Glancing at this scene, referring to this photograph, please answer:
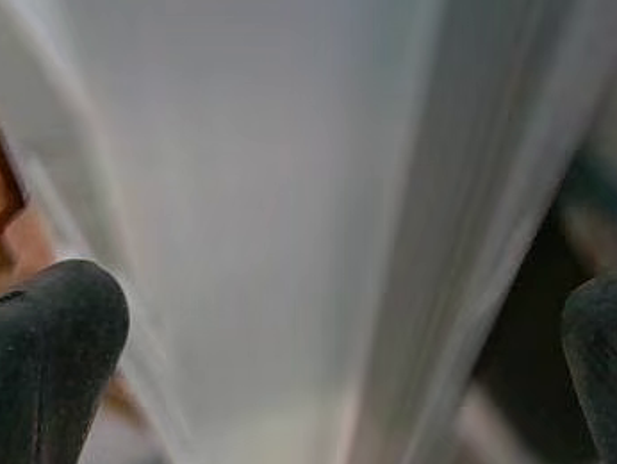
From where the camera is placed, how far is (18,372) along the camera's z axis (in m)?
0.069

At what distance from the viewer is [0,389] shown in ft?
0.215

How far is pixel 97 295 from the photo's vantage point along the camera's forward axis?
3.70 inches

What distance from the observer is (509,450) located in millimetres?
432

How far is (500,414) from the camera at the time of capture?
17.30 inches

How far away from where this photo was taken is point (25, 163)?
1.723ft
